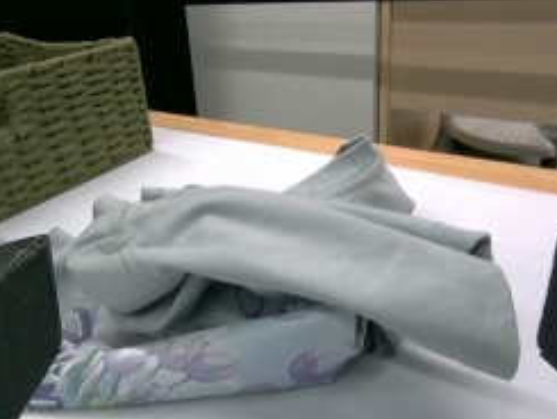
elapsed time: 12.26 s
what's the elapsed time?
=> 12.26 s
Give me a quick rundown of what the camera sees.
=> A crumpled grey-green garment with a pale floral print section lies on a white tabletop with a wood-coloured edge. A green woven basket sits at the back left, and dark gripper parts show at the left and right edges. Behind the table there are pale and tan panels and part of a light-coloured seat or similar object.
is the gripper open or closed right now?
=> It's open, with the jaws at opposite sides of the view.
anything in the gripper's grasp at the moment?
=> Nothing appears to be held
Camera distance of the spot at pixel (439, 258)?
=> I'd say 8.1 in.
